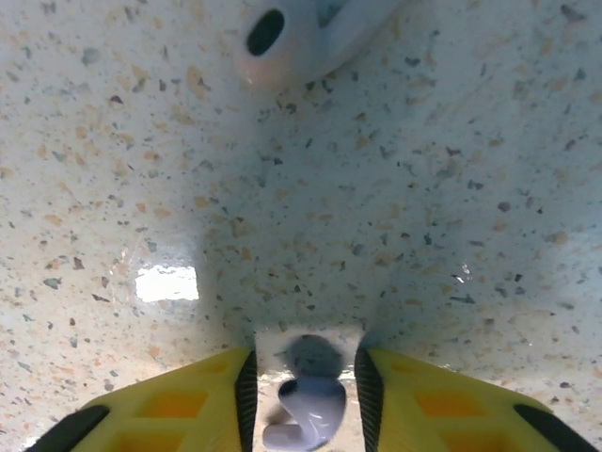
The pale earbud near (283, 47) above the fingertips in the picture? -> Yes.
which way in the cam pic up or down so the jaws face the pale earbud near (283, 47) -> Up.
